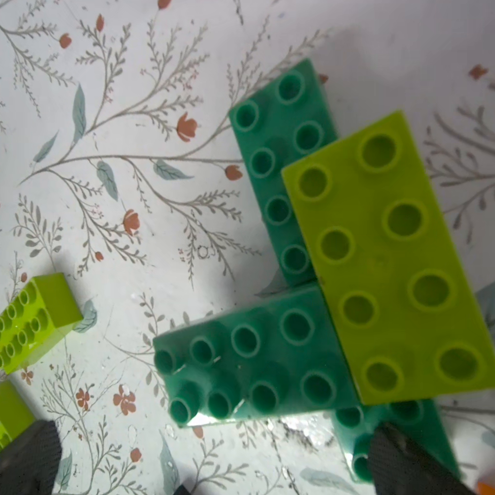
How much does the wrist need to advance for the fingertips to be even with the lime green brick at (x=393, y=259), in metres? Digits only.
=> 0.008
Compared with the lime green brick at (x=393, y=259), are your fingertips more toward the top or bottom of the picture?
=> Bottom.
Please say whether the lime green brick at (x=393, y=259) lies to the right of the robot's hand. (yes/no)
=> Yes.
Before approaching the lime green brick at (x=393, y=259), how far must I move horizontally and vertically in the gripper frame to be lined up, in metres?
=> right: 0.043, up: 0.052
